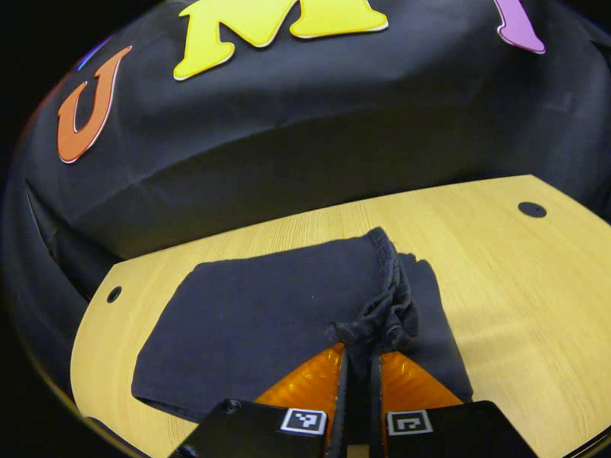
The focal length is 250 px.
1. How far apart are pixel <484, 290> and the worktop at <554, 297> in real space, point to point?
8.2 centimetres
2. Out of pixel <295, 186> and the worktop at <554, 297>, which one is the farther away?
pixel <295, 186>
3. How far does the camera sit from pixel <388, 73>?
23.5 centimetres
4. how far away is pixel <244, 152> from the camera in this shot
31.1 centimetres
5. Range to pixel <544, 124>?
22.8 centimetres
6. Of pixel <484, 290> and pixel <244, 138>, is the latter farther from the camera?
yes
